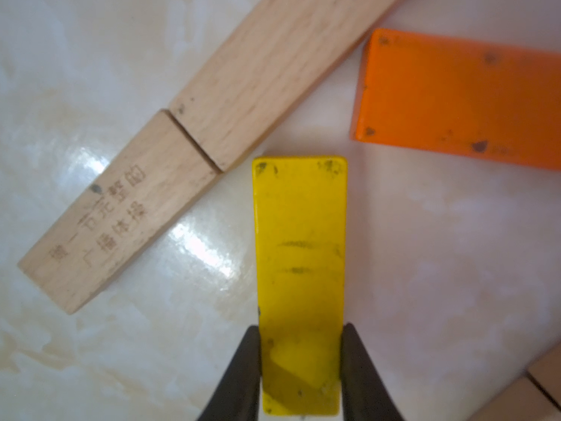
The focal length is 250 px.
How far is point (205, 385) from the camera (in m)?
0.113
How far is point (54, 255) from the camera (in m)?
0.086
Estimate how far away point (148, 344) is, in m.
0.110
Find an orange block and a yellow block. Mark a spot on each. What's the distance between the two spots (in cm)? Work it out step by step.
Orange block: at (502, 102), depth ≈ 7.1 cm
Yellow block: at (300, 242), depth ≈ 8.0 cm
Gap in the image plane ≈ 6.8 cm
Depth gap = 8.0 - 7.1 = 0.9 cm
Straight-line distance = √(gap in the image plane² + depth gap²) = √(6.8² + 0.9²) = 6.9 cm
